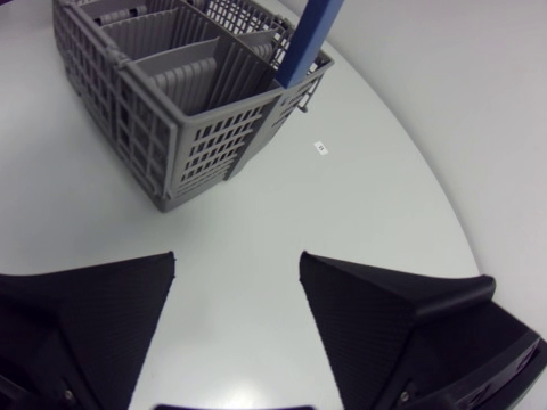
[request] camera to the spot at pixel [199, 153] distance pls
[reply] 13.7 cm.
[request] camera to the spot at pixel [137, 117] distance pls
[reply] 11.6 cm.
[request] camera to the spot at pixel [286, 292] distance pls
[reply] 21.7 cm.
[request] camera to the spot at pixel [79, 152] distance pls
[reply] 17.7 cm.
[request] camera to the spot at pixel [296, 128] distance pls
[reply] 30.7 cm.
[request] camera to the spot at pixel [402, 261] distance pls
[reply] 30.2 cm.
